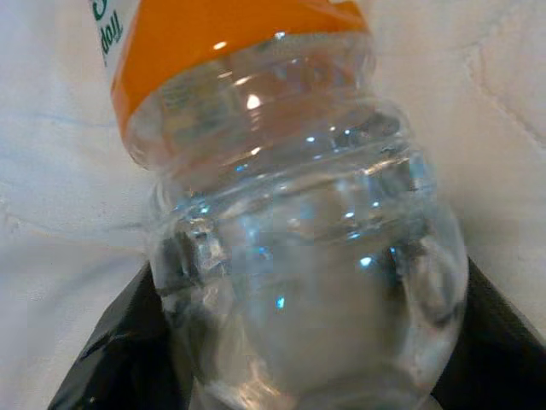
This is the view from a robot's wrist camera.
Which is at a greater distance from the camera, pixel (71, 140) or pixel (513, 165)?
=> pixel (71, 140)
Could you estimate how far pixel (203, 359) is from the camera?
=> 6.5 cm
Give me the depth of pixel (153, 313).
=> 6.8 cm
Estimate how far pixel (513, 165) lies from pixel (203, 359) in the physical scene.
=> 8.0 cm
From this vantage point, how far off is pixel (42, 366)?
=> 9.6 cm
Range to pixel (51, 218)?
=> 10.5 cm
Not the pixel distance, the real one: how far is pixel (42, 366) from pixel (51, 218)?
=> 4.2 cm
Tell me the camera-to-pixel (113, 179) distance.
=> 9.5 cm
